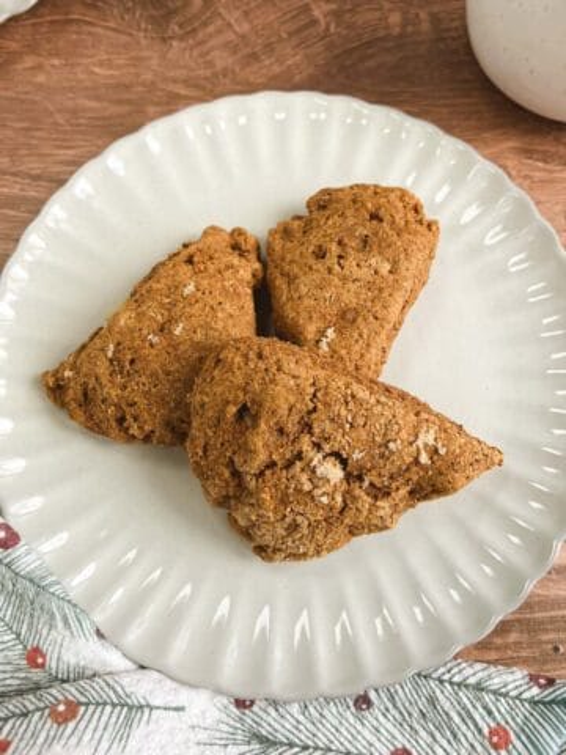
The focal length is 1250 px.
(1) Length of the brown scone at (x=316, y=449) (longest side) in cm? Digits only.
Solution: 10.5
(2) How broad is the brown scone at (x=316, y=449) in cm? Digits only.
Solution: 6.9
